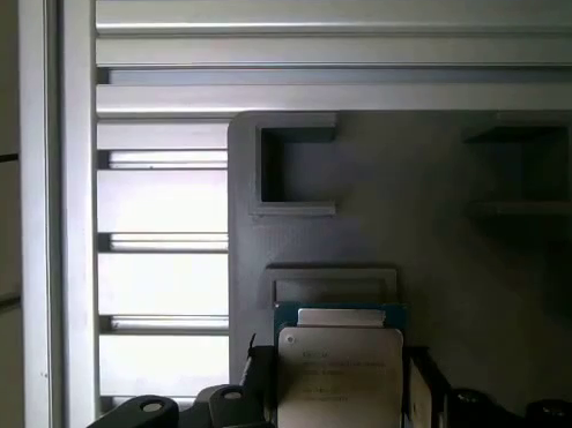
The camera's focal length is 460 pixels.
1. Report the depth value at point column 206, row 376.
~0.218 m.
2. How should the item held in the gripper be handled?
Gently, by its edges.
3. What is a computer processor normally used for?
It carries out the instructions that make a computer run.
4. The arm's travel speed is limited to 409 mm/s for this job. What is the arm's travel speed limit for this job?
The arm's travel speed is limited to 409 mm/s.
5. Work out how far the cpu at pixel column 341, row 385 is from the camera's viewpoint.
~0.152 m.
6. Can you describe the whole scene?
A black gripper at the bottom holds a square chip with a metal lid and a blue-green edge. Behind it is a dark grey plate with raised bracket-shaped guides. The plate sits on a slotted silver metal surface, which is brightly lit on the left.
